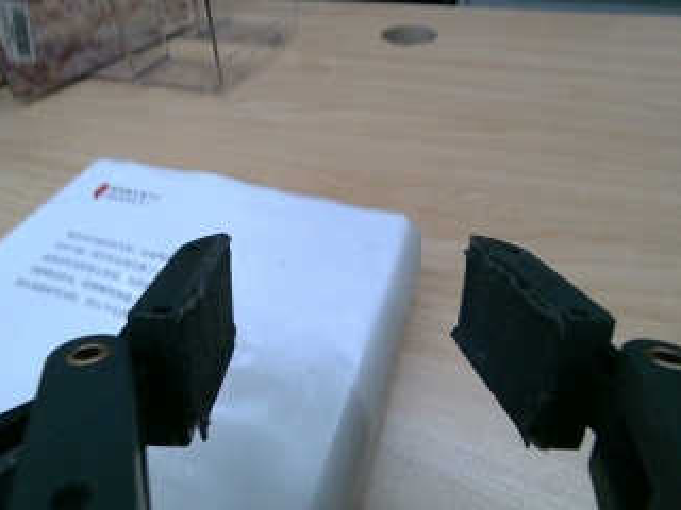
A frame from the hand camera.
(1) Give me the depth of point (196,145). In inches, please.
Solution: 11.5 in
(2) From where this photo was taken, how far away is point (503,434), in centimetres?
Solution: 15.6 cm
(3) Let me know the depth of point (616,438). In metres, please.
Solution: 0.070 m
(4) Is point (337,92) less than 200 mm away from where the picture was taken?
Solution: Nope
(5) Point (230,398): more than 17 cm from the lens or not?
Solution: Nope
